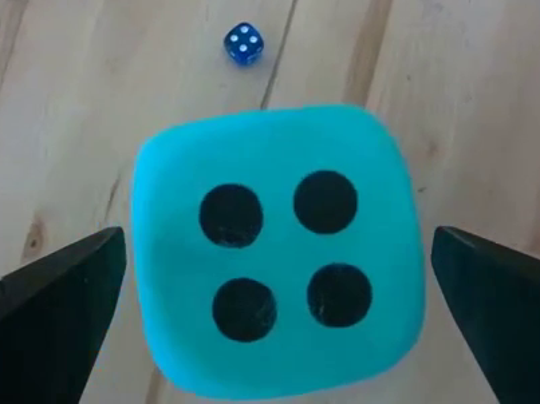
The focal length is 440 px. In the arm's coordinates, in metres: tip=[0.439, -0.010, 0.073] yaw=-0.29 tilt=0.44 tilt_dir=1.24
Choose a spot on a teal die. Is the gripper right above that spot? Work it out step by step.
Teal die: pixel (278, 250)
Where the gripper would land: (282, 242)
Offset right in the image ≈ -0.002 m
Offset up in the image ≈ -0.002 m
Image right, in the arm's axes = (cos(yaw), sin(yaw)) = (cos(-0.29), sin(-0.29)) = (0.958, -0.286)
Image up, in the arm's axes = (-sin(yaw), cos(yaw)) = (0.286, 0.958)
Move = offset right × image right + offset up × image up = -0.002 × (0.958, -0.286) + (-0.002) × (0.286, 0.958) = (-0.002, -0.001) m
New position = tip + move = (0.439, -0.010) + (-0.002, -0.001) = (0.437, -0.011) m
Distance to move = √((-0.002)² + (-0.001)²) = 0.002 m
Lined up (within 0.02 m)? 0.002 < 0.02, so yes
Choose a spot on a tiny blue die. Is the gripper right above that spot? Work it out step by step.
Tiny blue die: pixel (241, 43)
Where the gripper would land: (282, 242)
Offset right in the image ≈ -0.009 m
Offset up in the image ≈ 0.080 m
Image right, in the arm's axes = (cos(yaw), sin(yaw)) = (cos(-0.29), sin(-0.29)) = (0.958, -0.286)
Image up, in the arm's axes = (-sin(yaw), cos(yaw)) = (0.286, 0.958)
Move = offset right × image right + offset up × image up = -0.009 × (0.958, -0.286) + 0.080 × (0.286, 0.958) = (0.014, 0.079) m
New position = tip + move = (0.439, -0.010) + (0.014, 0.079) = (0.453, 0.069) m
Distance to move = √(0.014² + 0.079²) = 0.080 m
Lined up (within 0.02 m)? 0.080 ≥ 0.02, so no
